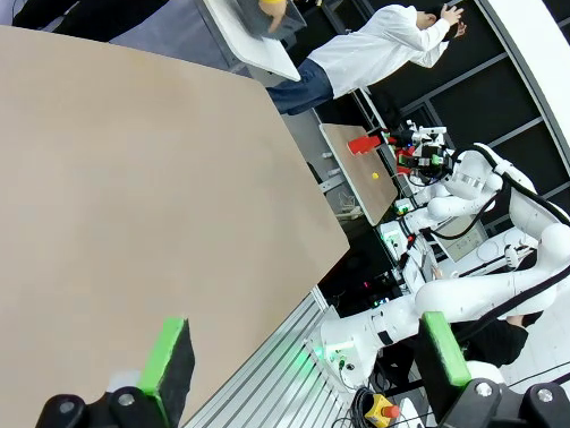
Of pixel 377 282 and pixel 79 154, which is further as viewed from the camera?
pixel 377 282

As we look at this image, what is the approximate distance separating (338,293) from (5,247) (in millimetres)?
2165

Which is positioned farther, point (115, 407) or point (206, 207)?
point (206, 207)

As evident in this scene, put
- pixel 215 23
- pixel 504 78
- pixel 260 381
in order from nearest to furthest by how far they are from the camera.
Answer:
1. pixel 260 381
2. pixel 215 23
3. pixel 504 78

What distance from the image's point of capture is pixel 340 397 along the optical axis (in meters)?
1.024

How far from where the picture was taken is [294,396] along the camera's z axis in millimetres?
870

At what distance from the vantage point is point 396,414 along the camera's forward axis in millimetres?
1082

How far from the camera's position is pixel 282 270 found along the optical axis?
81.9 centimetres

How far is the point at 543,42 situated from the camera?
320.2 centimetres

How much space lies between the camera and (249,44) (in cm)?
138.6

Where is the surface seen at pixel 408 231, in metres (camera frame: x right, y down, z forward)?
(0.749, 0.108, 2.422)

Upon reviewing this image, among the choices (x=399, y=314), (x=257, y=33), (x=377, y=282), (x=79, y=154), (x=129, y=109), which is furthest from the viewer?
(x=377, y=282)

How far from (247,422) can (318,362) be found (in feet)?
1.152

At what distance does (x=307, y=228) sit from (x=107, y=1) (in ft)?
2.809

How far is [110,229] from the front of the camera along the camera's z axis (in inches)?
19.32

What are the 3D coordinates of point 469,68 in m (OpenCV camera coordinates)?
(1.834, -1.462, 3.647)

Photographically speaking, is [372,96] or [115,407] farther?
[372,96]

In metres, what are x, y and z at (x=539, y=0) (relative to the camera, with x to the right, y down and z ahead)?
(2.466, -2.102, 3.082)

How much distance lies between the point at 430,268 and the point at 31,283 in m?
2.725

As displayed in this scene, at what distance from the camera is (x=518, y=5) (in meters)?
3.181

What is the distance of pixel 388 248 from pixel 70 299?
1974 millimetres

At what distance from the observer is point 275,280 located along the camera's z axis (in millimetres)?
778

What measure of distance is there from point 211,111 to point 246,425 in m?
0.646
